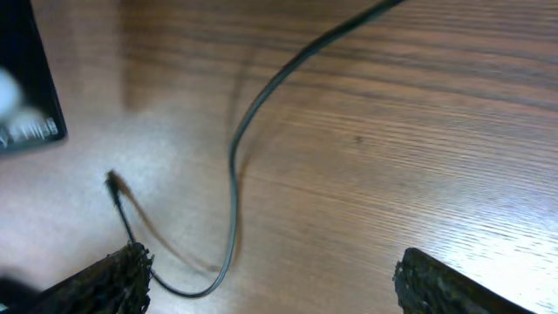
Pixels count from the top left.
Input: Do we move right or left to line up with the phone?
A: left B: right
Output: A
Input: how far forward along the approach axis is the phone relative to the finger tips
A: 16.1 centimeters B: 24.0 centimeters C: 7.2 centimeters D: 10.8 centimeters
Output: D
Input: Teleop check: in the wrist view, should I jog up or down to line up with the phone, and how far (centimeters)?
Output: Up: 1.5 centimeters
